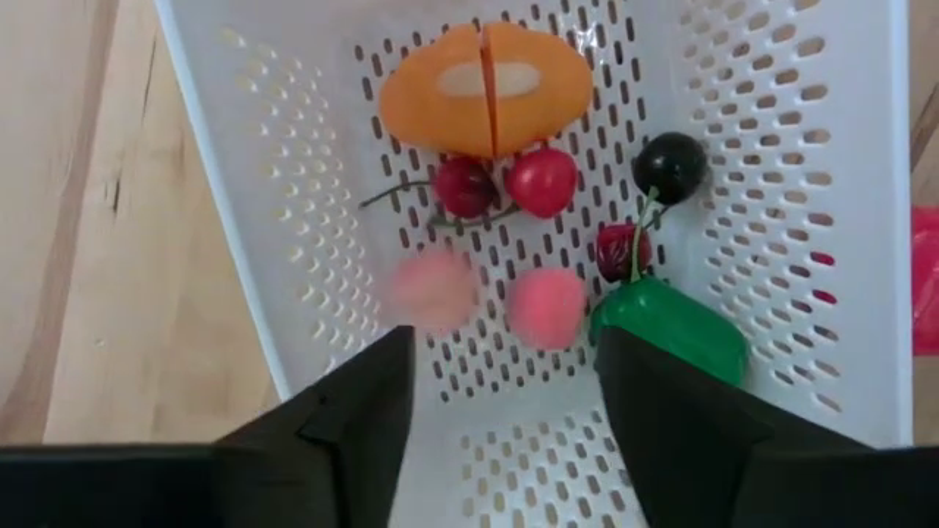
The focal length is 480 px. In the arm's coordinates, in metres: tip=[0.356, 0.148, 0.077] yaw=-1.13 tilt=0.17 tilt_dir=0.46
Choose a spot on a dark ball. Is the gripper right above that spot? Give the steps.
Dark ball: pixel (671, 165)
Where the gripper would land: (499, 279)
Offset right in the image ≈ 0.059 m
Offset up in the image ≈ 0.044 m
Image right, in the arm's axes = (cos(yaw), sin(yaw)) = (cos(-1.13), sin(-1.13)) = (0.427, -0.904)
Image up, in the arm's axes = (-sin(yaw), cos(yaw)) = (0.904, 0.427)
Move = offset right × image right + offset up × image up = 0.059 × (0.427, -0.904) + 0.044 × (0.904, 0.427) = (0.065, -0.035) m
New position = tip + move = (0.356, 0.148) + (0.065, -0.035) = (0.421, 0.113) m
Length of the move = √(0.065² + (-0.035)²) = 0.074 m
Lined up (within 0.02 m)? 0.074 ≥ 0.02, so no
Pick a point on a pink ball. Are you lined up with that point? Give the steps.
Pink ball: pixel (546, 305)
Where the gripper would land: (499, 279)
Offset right in the image ≈ 0.016 m
Offset up in the image ≈ -0.005 m
Image right, in the arm's axes = (cos(yaw), sin(yaw)) = (cos(-1.13), sin(-1.13)) = (0.427, -0.904)
Image up, in the arm's axes = (-sin(yaw), cos(yaw)) = (0.904, 0.427)
Move = offset right × image right + offset up × image up = 0.016 × (0.427, -0.904) + (-0.005) × (0.904, 0.427) = (0.002, -0.017) m
New position = tip + move = (0.356, 0.148) + (0.002, -0.017) = (0.358, 0.131) m
Length of the move = √(0.002² + (-0.017)²) = 0.017 m
Lined up (within 0.02 m)? 0.017 < 0.02, so yes
